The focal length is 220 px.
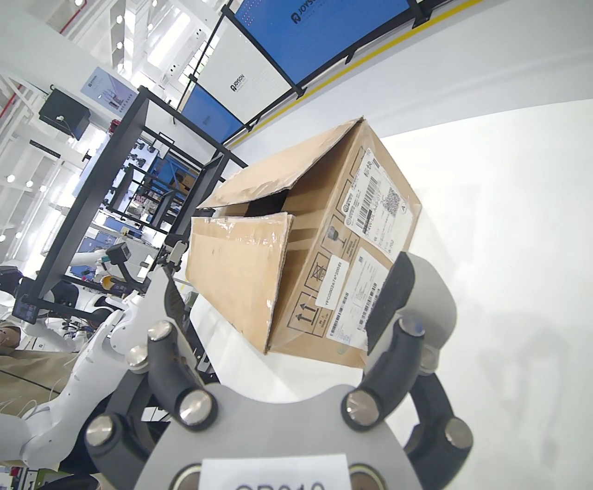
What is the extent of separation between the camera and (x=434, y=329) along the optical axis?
76mm

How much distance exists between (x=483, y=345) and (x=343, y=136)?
0.815 ft

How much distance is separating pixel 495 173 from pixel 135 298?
25.48 inches

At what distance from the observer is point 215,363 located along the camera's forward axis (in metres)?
0.53

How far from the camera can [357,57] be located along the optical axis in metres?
2.03

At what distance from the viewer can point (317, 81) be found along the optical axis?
2.51 meters

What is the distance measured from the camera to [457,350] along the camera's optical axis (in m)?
0.22

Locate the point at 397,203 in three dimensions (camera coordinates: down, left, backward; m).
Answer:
(-0.051, -0.138, -0.274)

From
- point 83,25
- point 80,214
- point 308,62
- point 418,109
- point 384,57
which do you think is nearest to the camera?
point 80,214

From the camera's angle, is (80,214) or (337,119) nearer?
(80,214)

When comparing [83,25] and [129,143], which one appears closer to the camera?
[129,143]

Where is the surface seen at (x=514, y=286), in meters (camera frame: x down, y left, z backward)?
(0.040, -0.221, -0.202)

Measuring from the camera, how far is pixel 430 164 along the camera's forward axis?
0.32m

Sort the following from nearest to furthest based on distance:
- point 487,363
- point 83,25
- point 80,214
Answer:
point 487,363 → point 80,214 → point 83,25

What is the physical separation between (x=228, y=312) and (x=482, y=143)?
38.7cm

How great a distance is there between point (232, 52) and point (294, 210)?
3190 millimetres

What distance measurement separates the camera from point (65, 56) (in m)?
2.43

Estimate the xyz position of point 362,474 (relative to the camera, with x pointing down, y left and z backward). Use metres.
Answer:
(0.050, -0.016, -0.046)

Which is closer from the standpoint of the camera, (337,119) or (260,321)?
(260,321)

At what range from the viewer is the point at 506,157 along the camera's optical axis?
0.24m

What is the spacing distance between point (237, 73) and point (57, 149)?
3327 millimetres

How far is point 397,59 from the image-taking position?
1563 millimetres

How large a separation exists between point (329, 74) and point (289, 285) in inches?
113.88
